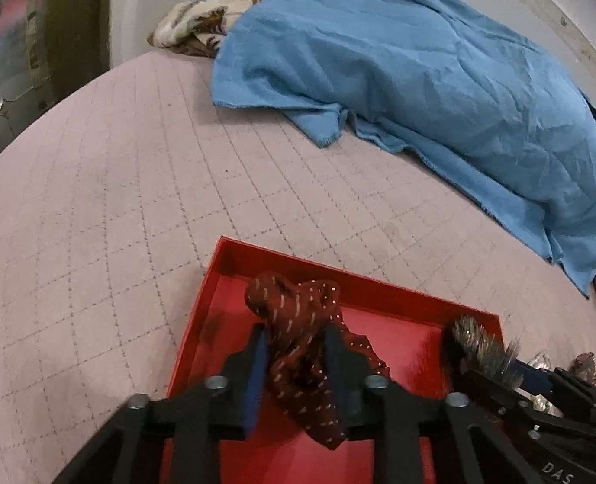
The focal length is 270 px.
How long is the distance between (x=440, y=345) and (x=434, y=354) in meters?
0.011

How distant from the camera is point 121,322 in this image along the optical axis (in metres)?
0.135

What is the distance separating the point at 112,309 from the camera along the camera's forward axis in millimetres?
138

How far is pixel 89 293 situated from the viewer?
138 mm

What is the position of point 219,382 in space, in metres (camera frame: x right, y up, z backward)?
(-0.025, -0.045, -0.074)

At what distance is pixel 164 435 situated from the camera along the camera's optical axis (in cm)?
5.6

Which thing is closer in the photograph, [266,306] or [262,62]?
[266,306]

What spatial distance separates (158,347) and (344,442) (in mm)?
126

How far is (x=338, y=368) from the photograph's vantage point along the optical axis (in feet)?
0.271

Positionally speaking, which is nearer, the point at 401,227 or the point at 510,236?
the point at 401,227

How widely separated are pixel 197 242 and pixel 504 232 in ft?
1.446

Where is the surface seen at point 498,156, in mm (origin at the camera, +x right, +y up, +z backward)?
(330, 149, -331)

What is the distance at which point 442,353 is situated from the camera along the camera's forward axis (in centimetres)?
17.8

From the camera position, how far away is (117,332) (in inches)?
5.12

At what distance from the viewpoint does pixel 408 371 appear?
0.162 m

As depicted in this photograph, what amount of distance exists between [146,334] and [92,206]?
5.20 inches

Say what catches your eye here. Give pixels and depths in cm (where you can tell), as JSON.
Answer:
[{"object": "dark red dotted scrunchie", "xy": [299, 318], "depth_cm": 11.4}, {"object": "patterned cloth", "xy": [199, 19]}, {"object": "red tray", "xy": [230, 284], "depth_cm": 16.8}, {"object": "blue cloth", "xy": [429, 72], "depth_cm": 29.6}, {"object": "rhinestone flower hair clip", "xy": [477, 344], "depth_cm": 14.8}]

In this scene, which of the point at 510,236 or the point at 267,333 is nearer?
the point at 267,333
